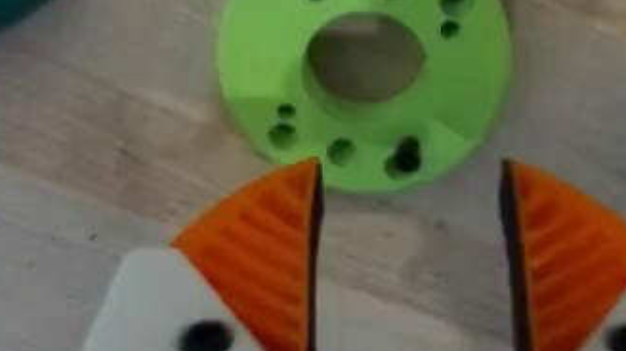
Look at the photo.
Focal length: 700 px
Q1. Length of the straight line joining point x=279, y=136 and the lime-green disc at pixel x=250, y=39? Use a full sentence.
A1. Going straight from point x=279, y=136 to the lime-green disc at pixel x=250, y=39 covers 3.5 centimetres.

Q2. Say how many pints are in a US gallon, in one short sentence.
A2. There are 8 pints in a US gallon.

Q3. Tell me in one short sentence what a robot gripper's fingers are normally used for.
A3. They are used for grasping and holding objects.

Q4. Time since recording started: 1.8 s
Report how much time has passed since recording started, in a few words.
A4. 1.8 seconds

Q5. Estimate the camera's range to point x=0, y=269. Use a full sentence.
A5. Seen from the camera, point x=0, y=269 lies at a depth of 28.8 centimetres.

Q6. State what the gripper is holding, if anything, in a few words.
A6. Nothing, it's empty.

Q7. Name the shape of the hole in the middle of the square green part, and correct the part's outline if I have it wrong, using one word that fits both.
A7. Round

Q8. Find the depth of the lime-green disc at pixel x=250, y=39. Use a full sentence.
A8. In camera coordinates, the lime-green disc at pixel x=250, y=39 has a depth of 20.7 centimetres.

